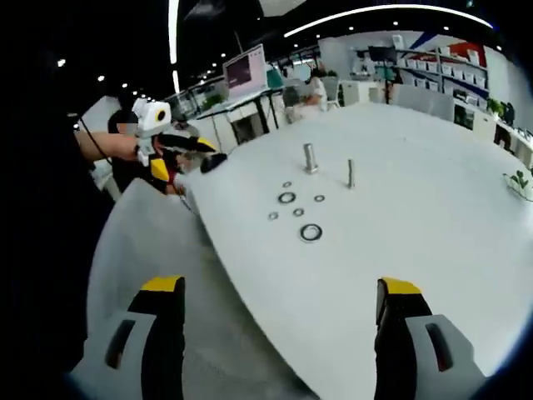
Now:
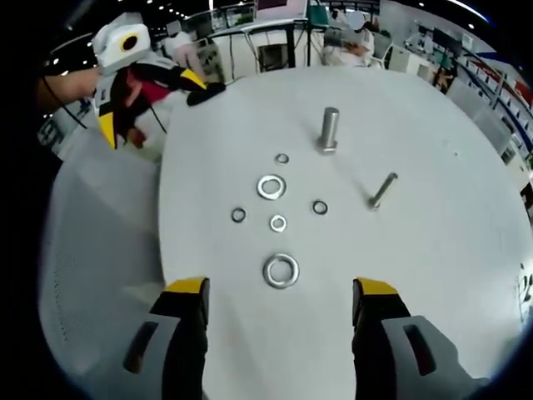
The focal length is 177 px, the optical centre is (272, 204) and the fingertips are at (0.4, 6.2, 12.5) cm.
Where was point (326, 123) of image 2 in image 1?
[307, 156]
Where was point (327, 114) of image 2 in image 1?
[306, 149]
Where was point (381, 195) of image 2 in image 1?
[350, 175]
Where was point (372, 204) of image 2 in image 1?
[350, 185]
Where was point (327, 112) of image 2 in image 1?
[305, 148]
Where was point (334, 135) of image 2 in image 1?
[314, 160]
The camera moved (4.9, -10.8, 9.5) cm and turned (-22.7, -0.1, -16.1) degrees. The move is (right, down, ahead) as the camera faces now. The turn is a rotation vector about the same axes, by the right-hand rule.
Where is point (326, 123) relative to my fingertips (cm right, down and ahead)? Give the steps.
Same point in image 1: (307, 156)
Lens distortion: too large to triangulate
Depth by eye ≈ 19.2 cm
Right of the camera ≈ 6.5 cm
Down from the camera ≈ -9.7 cm
Offset = (right, down, depth) - fingertips = (6.5, -9.7, 19.2) - (0.4, 6.2, 12.5) = (6.1, -15.9, 6.7) cm
Would the fingertips close on that exact spot? no
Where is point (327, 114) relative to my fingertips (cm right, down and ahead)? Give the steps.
Same point in image 1: (306, 149)
Lens distortion: too large to triangulate
Depth by eye ≈ 18.0 cm
Right of the camera ≈ 6.4 cm
Down from the camera ≈ -10.4 cm
Offset = (right, down, depth) - fingertips = (6.4, -10.4, 18.0) - (0.4, 6.2, 12.5) = (6.0, -16.6, 5.5) cm
Would the fingertips close on that exact spot? no
